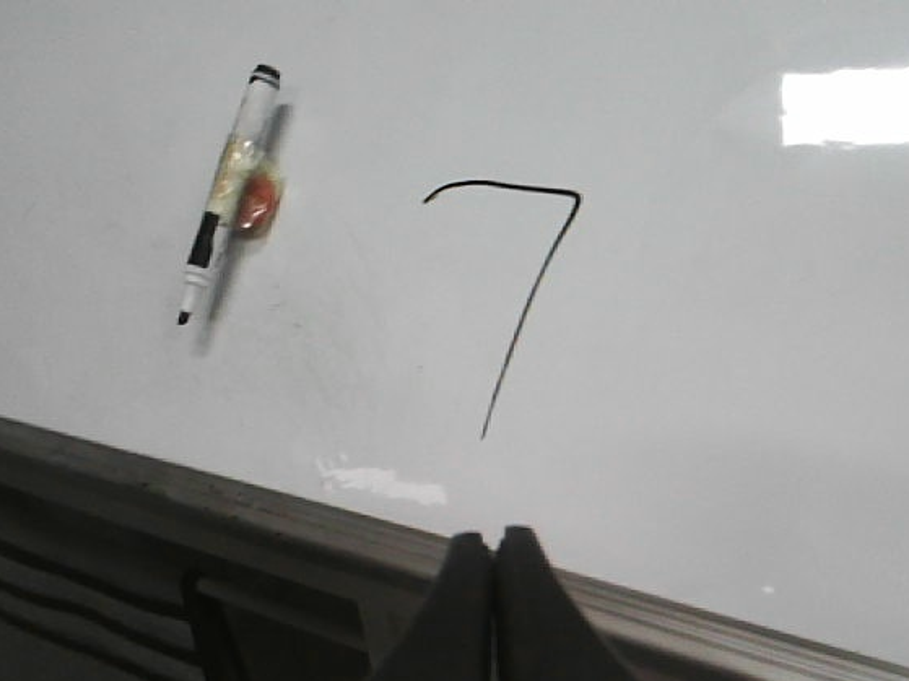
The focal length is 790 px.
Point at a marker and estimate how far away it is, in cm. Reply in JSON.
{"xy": [244, 150], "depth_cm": 40.4}
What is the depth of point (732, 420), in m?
0.294
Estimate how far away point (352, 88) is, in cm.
41.0
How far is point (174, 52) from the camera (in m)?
0.473
